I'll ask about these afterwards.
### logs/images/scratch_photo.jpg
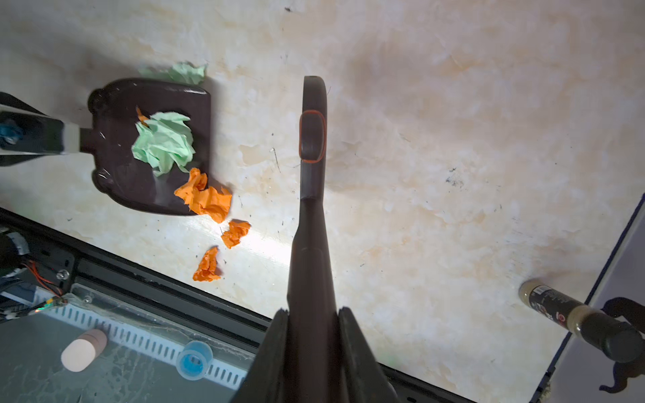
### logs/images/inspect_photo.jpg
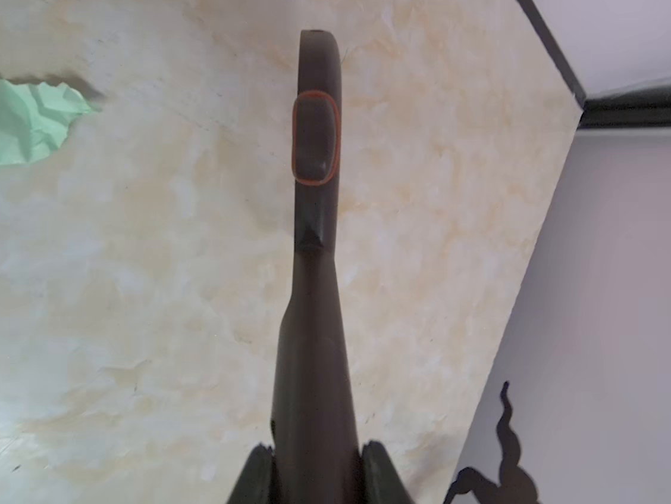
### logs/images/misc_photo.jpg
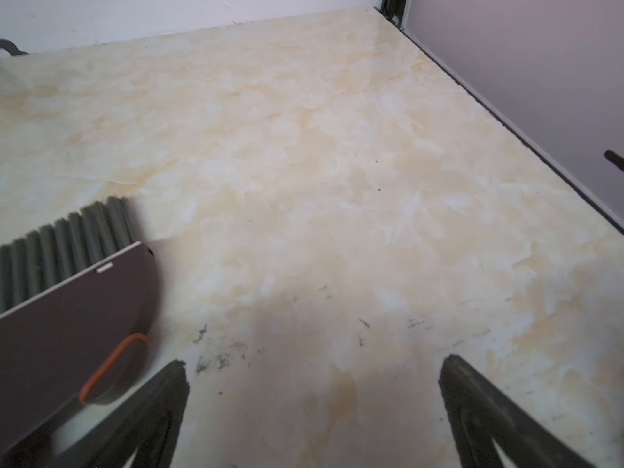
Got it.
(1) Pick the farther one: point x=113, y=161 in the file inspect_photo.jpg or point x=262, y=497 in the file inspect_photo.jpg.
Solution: point x=113, y=161 in the file inspect_photo.jpg
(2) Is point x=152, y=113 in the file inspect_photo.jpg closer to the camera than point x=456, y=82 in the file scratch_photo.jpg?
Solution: Yes.
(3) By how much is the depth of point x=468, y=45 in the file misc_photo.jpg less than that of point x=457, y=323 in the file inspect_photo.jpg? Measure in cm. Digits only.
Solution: 12.7
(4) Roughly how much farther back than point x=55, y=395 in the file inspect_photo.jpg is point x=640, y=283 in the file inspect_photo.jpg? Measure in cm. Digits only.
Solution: 27.5
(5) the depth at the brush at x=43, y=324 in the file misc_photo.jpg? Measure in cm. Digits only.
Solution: 13.6
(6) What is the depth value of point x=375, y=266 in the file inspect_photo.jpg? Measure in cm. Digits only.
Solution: 35.8
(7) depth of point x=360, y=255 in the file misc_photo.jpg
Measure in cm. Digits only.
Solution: 16.6
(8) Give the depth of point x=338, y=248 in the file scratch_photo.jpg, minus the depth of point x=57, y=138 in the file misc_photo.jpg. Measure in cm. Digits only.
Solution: 10.7
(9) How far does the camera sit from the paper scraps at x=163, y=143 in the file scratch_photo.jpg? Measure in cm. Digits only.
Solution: 30.4
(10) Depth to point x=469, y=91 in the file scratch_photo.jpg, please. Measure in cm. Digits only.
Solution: 31.6
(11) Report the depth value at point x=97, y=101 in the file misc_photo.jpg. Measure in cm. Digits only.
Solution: 26.9
